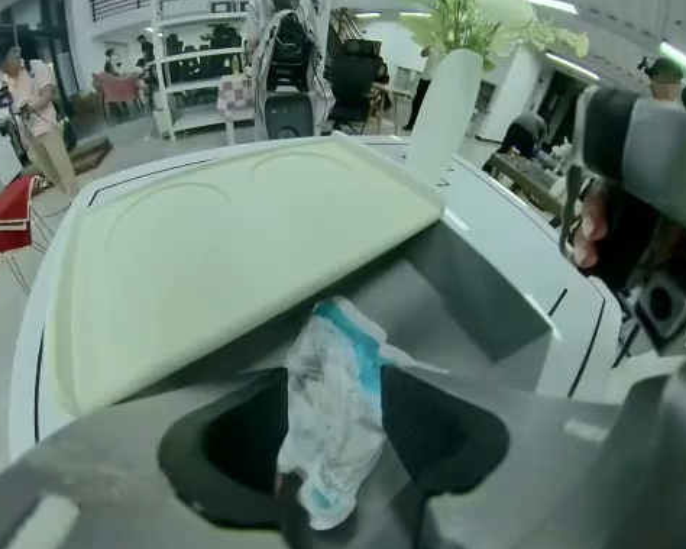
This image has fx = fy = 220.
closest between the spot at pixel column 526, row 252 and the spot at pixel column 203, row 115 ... The spot at pixel column 526, row 252.
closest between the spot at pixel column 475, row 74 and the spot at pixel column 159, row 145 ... The spot at pixel column 475, row 74.
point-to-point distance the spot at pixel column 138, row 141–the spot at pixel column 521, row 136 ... 461cm.
